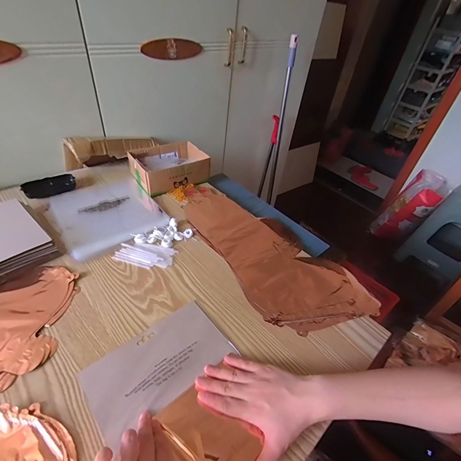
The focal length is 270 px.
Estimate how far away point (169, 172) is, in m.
0.719
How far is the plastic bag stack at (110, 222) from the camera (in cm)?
62.9
